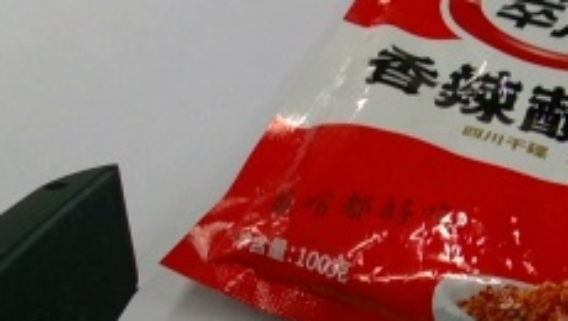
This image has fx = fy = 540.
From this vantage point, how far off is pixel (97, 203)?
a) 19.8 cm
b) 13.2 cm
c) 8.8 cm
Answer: c
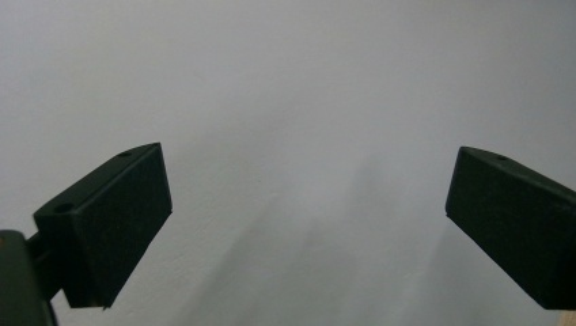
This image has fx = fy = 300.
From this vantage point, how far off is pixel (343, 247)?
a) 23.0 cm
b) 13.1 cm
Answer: b
